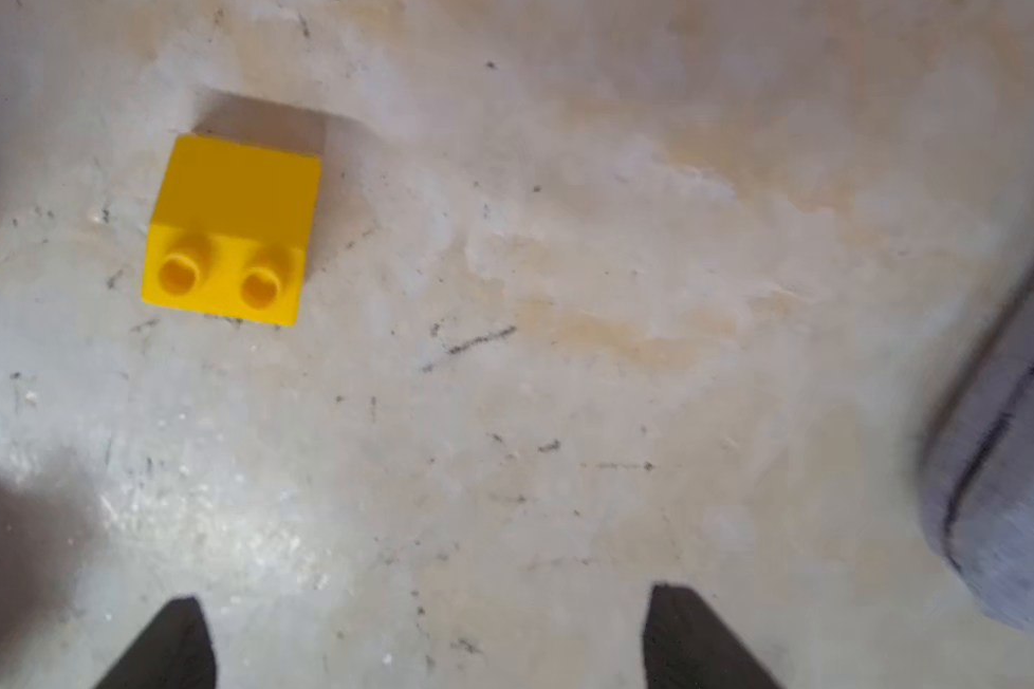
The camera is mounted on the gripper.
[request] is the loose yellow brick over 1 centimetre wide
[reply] yes
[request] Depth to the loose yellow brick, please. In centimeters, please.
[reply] 14.6 centimetres
